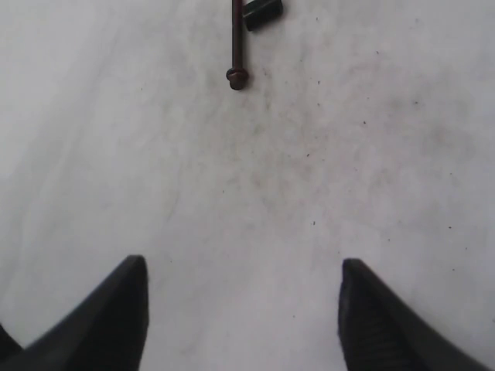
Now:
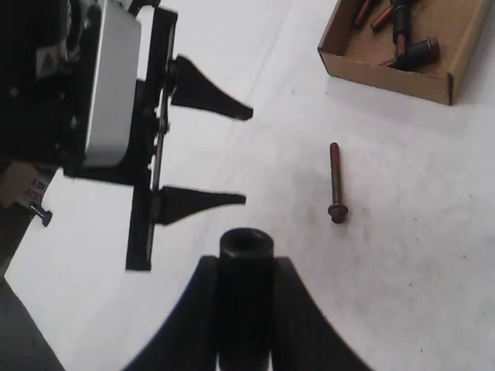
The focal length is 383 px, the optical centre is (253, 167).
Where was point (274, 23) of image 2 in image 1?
out of view
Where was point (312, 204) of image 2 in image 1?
[211, 68]
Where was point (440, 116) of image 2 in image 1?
out of view
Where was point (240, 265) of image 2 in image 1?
moved
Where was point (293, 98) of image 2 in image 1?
out of view
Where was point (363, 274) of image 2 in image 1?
[262, 145]
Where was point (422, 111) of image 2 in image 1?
out of view
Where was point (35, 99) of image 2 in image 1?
out of view
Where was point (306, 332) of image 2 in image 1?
on the gripper
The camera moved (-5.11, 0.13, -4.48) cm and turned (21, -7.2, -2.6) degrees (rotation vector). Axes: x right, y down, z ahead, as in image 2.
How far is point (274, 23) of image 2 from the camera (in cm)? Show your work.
Same point in image 1: out of view, so can't triangulate
Estimated depth ≈ 51.9 cm
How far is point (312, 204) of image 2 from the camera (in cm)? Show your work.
Same point in image 1: (211, 68)
Lens distortion: small
Without the rotation = (211, 68) rotated by (-21, 7.2, 2.6) degrees = (262, 210)
Shift in x = 262 − 312 = -50 px
Pixels from centre = 262 − 253 = 9 px
Depth = (focal length × move right − pixels from centre × move ahead) / shift = (383 × (-5.11) − 9 × (-4.48)) / (-50) = (-1957.13 − (-40.32)) / (-50) = -1916.81 / (-50) = 38.3 cm
